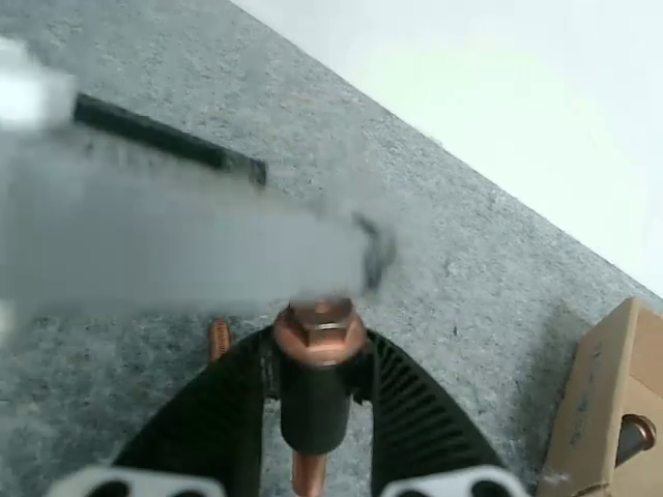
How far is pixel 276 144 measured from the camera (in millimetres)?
373

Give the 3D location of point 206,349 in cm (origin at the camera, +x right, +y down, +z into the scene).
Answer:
(-6.5, 4.7, 22.1)

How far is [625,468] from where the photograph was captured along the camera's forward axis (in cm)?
26.0

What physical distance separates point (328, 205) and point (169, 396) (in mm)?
180

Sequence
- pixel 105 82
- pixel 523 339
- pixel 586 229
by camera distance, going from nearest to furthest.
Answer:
pixel 523 339 → pixel 105 82 → pixel 586 229

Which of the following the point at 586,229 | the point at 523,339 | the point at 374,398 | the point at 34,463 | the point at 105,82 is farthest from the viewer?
the point at 586,229

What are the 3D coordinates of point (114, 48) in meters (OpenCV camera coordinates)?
(-0.191, -0.167, 0.390)

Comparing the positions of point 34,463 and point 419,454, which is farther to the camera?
point 34,463

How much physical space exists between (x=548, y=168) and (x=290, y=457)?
1.162 feet

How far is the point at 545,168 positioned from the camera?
17.10 inches

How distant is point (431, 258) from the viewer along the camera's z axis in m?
0.337

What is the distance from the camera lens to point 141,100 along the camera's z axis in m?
0.348

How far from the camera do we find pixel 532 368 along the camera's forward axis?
0.293 meters

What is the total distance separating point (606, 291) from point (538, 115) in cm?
16.4

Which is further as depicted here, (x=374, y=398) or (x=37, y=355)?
(x=37, y=355)

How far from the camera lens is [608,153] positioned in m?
0.401

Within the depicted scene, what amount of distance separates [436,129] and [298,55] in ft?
0.588

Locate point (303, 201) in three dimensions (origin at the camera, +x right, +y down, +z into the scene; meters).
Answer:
(-0.029, -0.034, 0.331)

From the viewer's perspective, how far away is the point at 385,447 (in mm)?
85

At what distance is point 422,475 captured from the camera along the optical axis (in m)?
0.078

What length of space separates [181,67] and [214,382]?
376 millimetres

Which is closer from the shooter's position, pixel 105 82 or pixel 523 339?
pixel 523 339

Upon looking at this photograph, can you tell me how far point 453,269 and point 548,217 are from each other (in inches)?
6.64
